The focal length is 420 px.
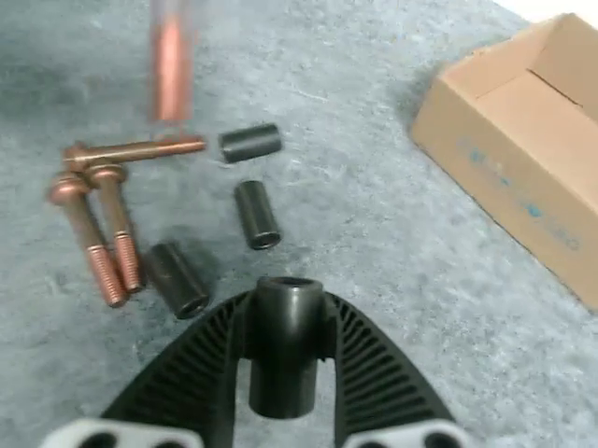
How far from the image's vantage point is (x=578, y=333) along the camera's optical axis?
8.87 inches

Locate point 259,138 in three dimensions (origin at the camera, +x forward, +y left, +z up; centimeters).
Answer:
(24.2, 3.0, 4.9)

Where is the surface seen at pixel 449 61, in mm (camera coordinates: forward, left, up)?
(336, -110, 129)

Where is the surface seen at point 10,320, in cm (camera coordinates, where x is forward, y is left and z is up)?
(18.3, 13.0, -4.2)

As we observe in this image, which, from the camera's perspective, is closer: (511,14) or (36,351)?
(36,351)

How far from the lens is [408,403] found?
0.274 feet

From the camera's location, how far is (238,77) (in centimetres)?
28.5

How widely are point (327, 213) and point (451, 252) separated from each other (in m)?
0.074

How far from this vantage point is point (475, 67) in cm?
26.5

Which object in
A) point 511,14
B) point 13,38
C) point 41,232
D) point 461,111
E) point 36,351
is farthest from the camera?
point 511,14

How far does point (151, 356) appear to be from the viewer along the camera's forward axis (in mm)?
184

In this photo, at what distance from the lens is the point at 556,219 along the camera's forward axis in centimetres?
22.4

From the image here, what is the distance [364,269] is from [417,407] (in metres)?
0.142

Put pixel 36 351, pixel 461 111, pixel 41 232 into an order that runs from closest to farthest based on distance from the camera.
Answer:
pixel 36 351 < pixel 41 232 < pixel 461 111

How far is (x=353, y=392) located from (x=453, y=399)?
0.131 meters

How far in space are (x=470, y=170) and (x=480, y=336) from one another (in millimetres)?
98

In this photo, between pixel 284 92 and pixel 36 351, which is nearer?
pixel 36 351

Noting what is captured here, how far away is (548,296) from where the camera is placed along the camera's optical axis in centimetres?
23.5

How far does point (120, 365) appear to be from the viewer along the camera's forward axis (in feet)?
0.592

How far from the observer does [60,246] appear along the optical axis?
0.668ft

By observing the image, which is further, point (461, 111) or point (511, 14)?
point (511, 14)

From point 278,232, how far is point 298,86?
12.4 cm

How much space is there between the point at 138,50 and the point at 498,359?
11.24 inches
